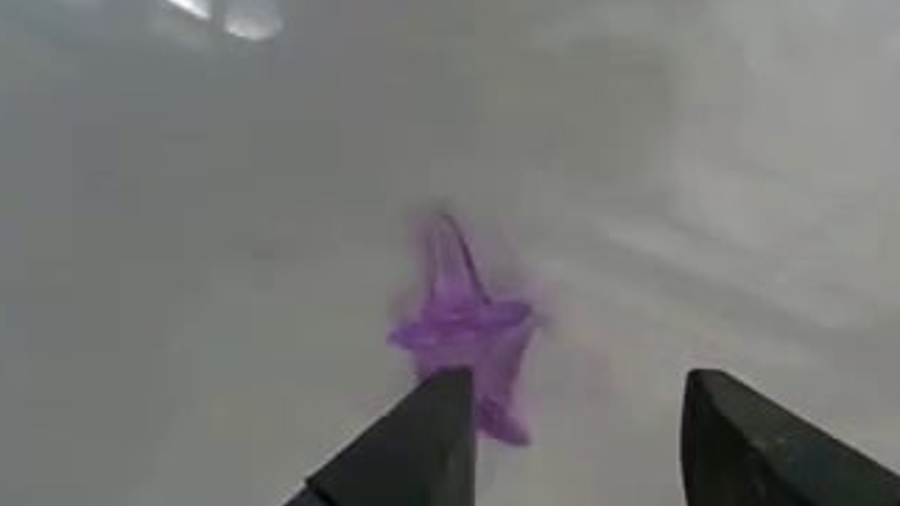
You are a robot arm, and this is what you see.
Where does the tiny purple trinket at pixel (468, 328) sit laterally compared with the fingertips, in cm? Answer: 1.8 left
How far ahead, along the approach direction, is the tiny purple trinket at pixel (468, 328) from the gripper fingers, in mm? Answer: 46
